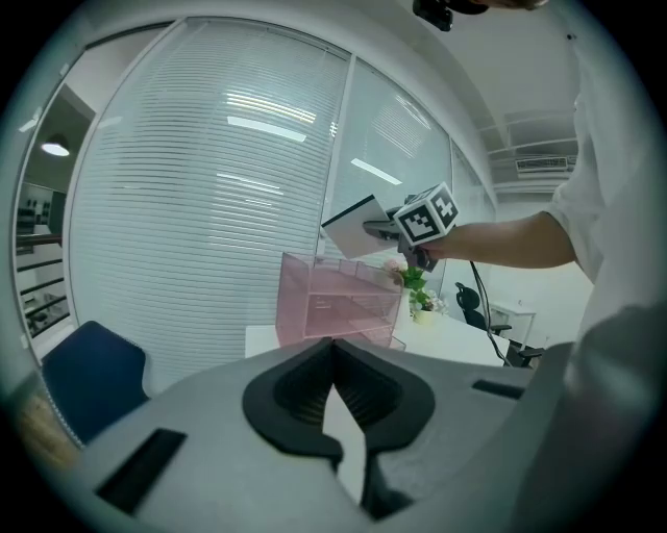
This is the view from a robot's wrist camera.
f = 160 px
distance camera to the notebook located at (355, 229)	15 in
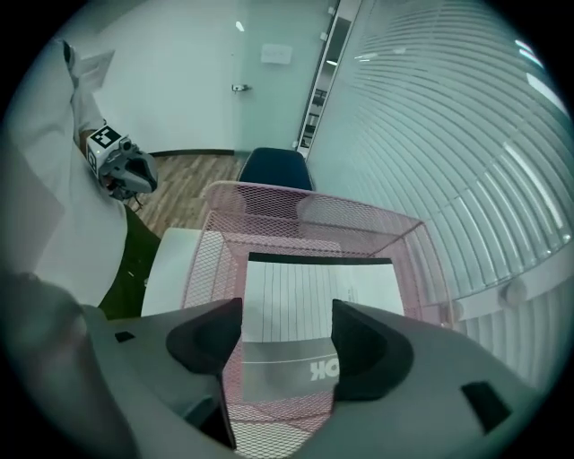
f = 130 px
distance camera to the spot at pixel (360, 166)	16 in
